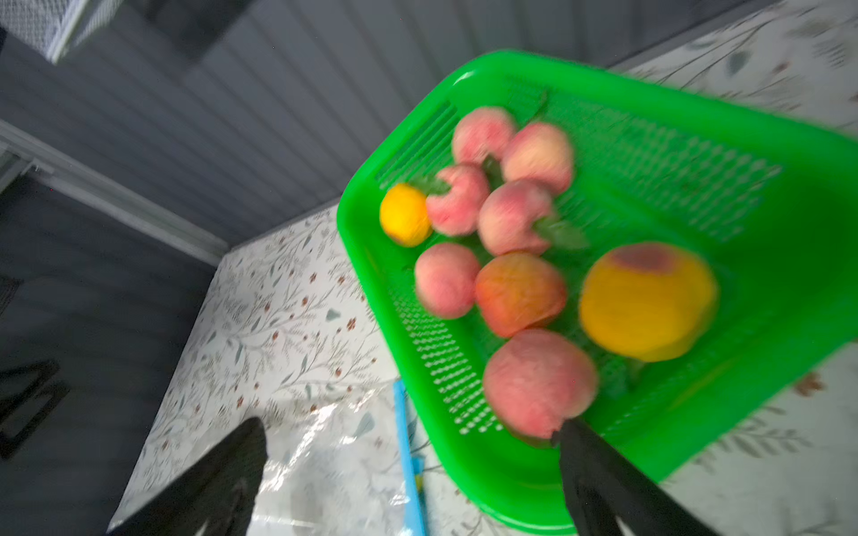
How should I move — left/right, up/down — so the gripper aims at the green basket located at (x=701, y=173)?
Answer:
right: 7.7in, then up: 1.8in
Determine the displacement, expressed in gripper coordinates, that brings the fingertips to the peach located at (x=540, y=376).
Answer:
right: 3.2in, then down: 2.5in, then forward: 3.3in
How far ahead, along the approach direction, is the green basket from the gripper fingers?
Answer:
about 5.9in
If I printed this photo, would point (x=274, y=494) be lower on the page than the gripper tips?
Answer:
yes
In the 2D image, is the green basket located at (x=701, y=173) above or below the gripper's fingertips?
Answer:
above
